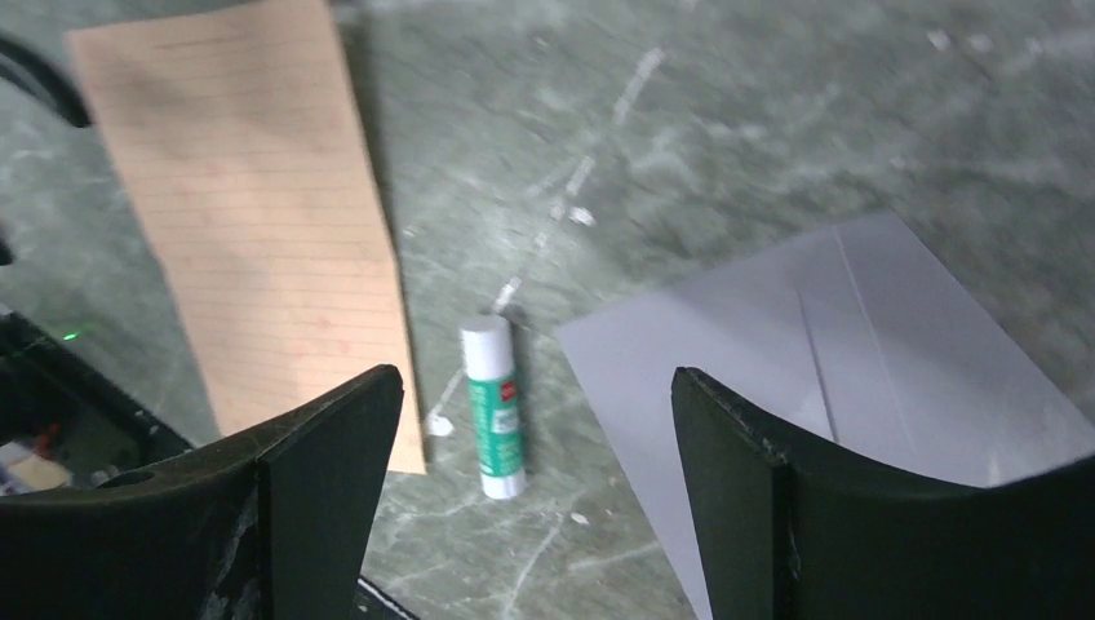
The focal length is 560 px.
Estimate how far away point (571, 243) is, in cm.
21.8
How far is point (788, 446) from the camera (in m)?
0.088
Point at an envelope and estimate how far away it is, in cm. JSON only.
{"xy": [834, 326], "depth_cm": 19.7}
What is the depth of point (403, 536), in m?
0.305
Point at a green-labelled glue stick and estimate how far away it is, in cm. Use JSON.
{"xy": [484, 330], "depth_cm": 22.5}
